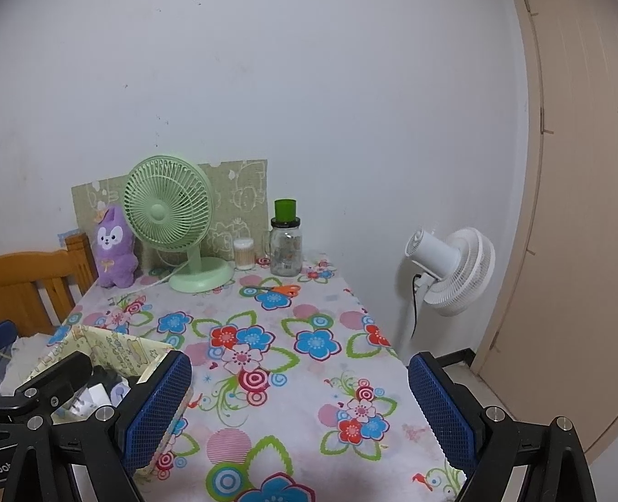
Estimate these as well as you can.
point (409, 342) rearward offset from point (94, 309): 24 inches
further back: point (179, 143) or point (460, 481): Point (179, 143)
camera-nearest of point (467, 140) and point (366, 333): Point (366, 333)
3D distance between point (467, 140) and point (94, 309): 49 inches
